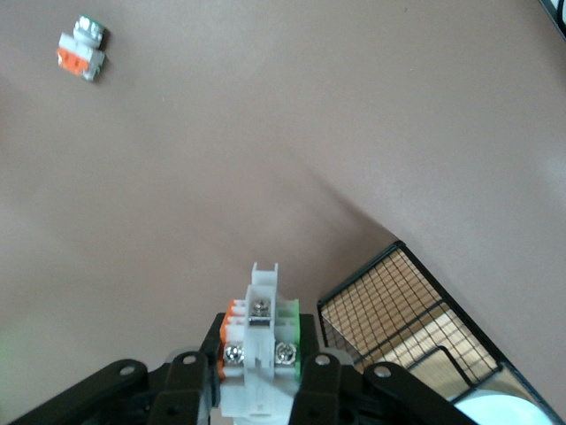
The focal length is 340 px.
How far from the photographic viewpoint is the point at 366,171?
461 millimetres

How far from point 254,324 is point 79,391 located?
0.057 m

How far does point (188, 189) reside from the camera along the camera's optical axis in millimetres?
465

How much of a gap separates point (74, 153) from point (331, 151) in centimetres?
33.8

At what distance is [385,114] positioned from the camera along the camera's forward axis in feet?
1.440

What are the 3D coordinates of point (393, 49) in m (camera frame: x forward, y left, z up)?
(0.416, -0.131, 0.204)

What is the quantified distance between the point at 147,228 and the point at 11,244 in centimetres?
19.9

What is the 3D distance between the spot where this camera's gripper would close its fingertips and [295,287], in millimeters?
353

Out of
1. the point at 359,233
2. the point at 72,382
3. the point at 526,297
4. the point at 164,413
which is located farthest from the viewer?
the point at 72,382

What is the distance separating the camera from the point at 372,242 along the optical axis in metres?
0.493

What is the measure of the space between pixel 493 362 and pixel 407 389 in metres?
0.221

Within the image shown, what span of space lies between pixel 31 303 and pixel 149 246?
0.694ft

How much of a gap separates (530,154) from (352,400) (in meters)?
0.488

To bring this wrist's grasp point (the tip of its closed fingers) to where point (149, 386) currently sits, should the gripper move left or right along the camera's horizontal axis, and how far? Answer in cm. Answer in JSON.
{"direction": "left", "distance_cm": 3.4}

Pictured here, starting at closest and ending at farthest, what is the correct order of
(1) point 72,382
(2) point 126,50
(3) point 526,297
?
(2) point 126,50, (3) point 526,297, (1) point 72,382

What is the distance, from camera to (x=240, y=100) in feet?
1.416

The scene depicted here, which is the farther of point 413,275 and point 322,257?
point 322,257

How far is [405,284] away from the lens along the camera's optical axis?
0.418 metres

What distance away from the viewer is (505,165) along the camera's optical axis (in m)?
0.461

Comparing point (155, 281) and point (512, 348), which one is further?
point (512, 348)

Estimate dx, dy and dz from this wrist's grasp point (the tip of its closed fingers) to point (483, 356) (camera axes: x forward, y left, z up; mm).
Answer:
(115, -173, -53)

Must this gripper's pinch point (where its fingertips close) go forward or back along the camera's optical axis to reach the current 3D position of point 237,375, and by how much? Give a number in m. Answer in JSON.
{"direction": "back", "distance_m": 0.038}

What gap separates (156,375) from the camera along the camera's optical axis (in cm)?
11.5

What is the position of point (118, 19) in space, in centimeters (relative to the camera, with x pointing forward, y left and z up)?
(40.1, 19.8, 23.2)

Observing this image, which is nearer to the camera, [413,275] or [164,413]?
[164,413]

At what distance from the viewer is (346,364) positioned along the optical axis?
127 millimetres

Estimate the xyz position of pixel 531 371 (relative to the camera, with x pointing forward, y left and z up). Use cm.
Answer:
(56.7, -40.9, -25.9)
